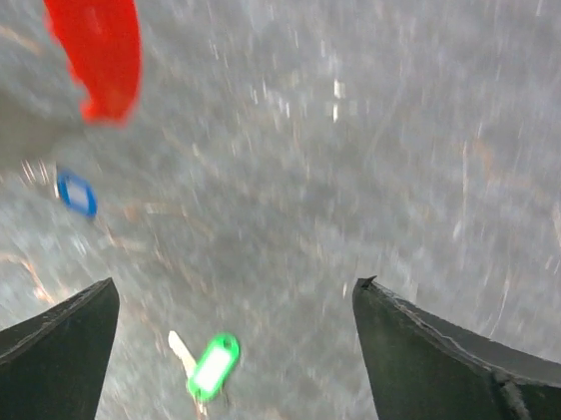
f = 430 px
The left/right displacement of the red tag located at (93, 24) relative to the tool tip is 43 mm left.
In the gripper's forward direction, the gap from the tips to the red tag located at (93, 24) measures 53 mm.
